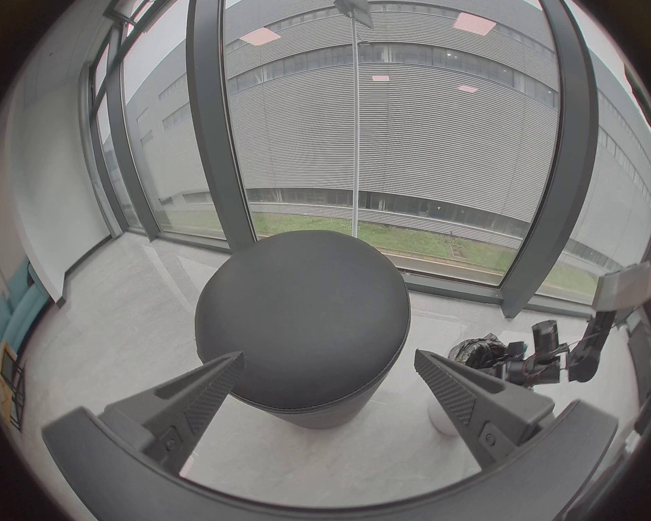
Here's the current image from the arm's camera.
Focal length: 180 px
For pixel (x=453, y=196) versus pixel (x=296, y=320), closer to the camera is pixel (x=296, y=320).
Seen from the camera, of pixel (x=366, y=168) and pixel (x=259, y=366) the further one is pixel (x=366, y=168).
In camera coordinates, pixel (x=457, y=135) has a depth of 44 centimetres.
